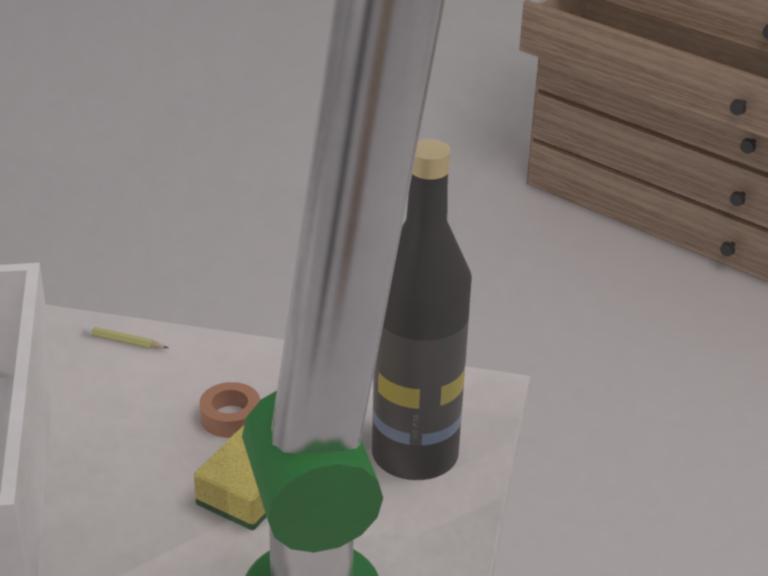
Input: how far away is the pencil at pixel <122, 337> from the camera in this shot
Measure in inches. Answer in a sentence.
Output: The depth at the pencil at pixel <122, 337> is 52.9 inches.
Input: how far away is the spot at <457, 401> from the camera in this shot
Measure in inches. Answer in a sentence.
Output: The depth at the spot at <457, 401> is 46.4 inches.
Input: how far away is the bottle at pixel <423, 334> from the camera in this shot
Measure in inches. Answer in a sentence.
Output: The depth at the bottle at pixel <423, 334> is 43.9 inches.
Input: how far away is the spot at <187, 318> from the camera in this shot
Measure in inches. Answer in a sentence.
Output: The depth at the spot at <187, 318> is 97.2 inches.
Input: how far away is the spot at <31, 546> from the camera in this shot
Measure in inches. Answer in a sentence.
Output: The depth at the spot at <31, 546> is 42.5 inches.
